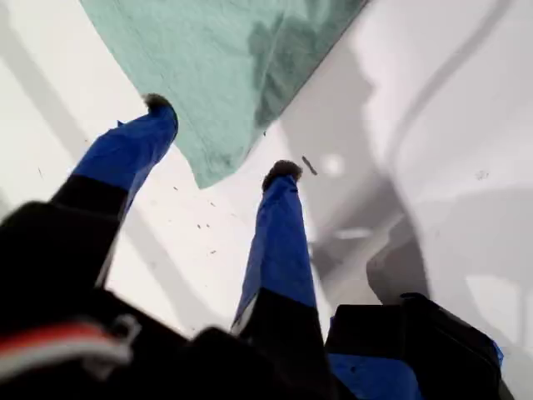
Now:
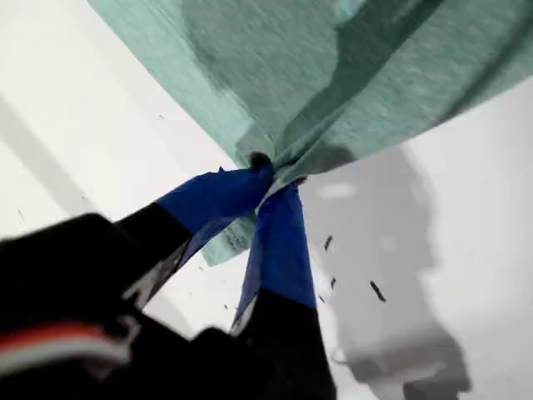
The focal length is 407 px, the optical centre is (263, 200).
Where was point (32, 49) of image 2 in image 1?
out of view
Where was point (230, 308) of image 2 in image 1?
[207, 229]
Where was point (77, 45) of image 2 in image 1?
out of view
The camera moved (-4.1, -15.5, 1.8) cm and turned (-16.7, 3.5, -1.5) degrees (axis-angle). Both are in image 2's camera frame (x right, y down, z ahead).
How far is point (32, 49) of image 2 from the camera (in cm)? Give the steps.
In image 1: out of view, so can't triangulate
Estimated depth ~ 21.9 cm
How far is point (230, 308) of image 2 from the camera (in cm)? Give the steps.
In image 1: (207, 229)
Lens distortion: small
Corrected for the turn = (207, 229) rotated by (16.7, -3.5, 1.5) degrees = (180, 107)
Disparity in y = 107 - 308 = -201 px
Pixels from centre = 107 - 200 = -93 px
Depth = (focal length * move down - pixels from centre * move ahead) / disparity = (407 * (-15.5) - (-93) * 1.8) / (-201) = (-6308.5 - (-167.4)) / (-201) = -6141.1 / (-201) = 30.6 cm
